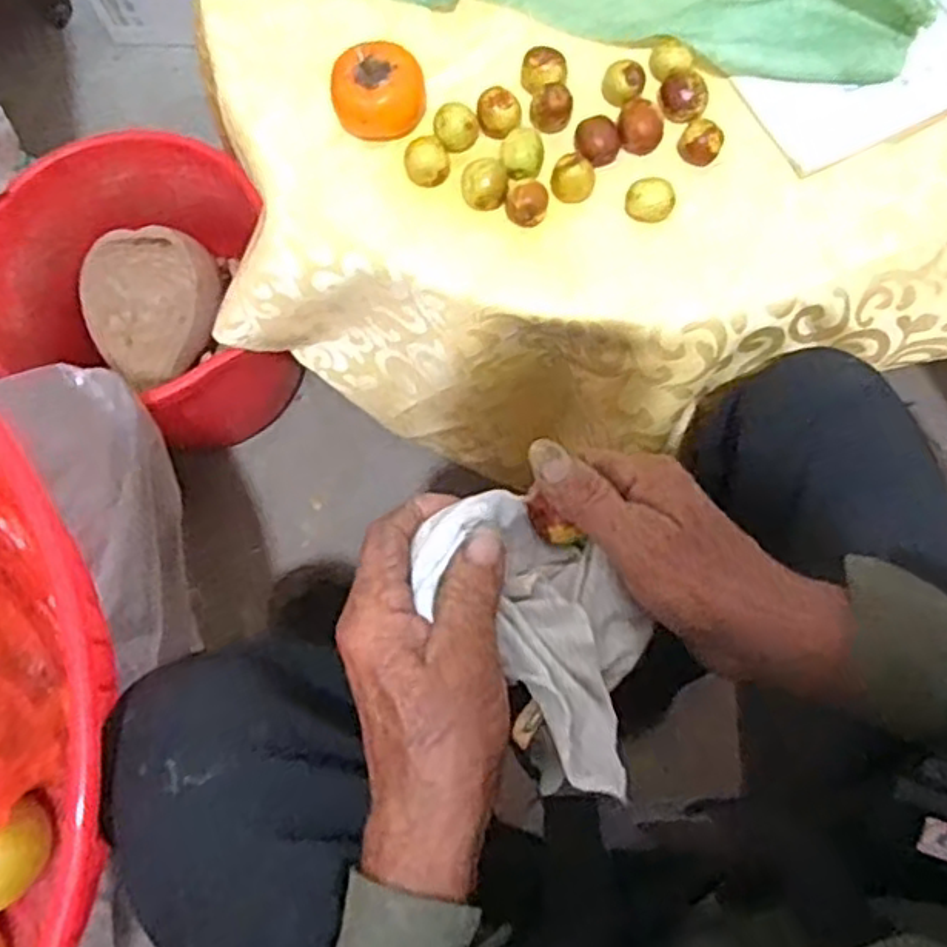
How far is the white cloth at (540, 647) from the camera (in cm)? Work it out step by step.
Opposite edges: (430, 517), (625, 799)
Actual size ≈ 14.7 cm
Size in the image = √((625 - 430)² + (799 - 517)²) = 343 px
Focal length ≈ 860 px
Depth = focal length · actual size / size in the image = 860 · 14.7 / 343 = 36.9 cm
